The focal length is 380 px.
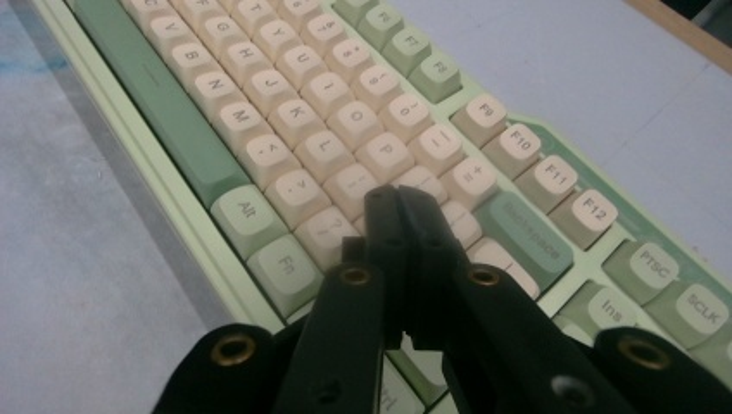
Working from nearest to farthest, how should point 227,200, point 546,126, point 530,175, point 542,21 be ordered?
point 227,200 → point 530,175 → point 546,126 → point 542,21

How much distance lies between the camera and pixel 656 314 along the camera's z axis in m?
0.130

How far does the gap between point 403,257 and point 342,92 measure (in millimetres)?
95

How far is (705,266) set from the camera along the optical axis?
0.472ft

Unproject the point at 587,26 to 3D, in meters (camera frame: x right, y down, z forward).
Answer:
(0.168, -0.136, 0.279)

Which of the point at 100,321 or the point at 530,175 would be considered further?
the point at 530,175

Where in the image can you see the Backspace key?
(525, 238)

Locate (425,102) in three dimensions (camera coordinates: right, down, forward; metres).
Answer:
(0.027, -0.046, 0.162)

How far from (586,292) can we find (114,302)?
16.4cm

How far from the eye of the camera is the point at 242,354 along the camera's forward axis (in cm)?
5.9

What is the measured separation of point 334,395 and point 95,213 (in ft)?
0.450

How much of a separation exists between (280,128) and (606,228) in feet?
0.423

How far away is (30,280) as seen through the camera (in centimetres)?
12.7

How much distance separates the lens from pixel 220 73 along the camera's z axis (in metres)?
0.150

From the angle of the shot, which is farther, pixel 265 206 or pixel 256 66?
pixel 256 66

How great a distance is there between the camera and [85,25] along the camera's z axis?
0.157 metres

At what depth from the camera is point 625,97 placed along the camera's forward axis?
0.244 meters

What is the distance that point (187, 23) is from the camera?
167 mm
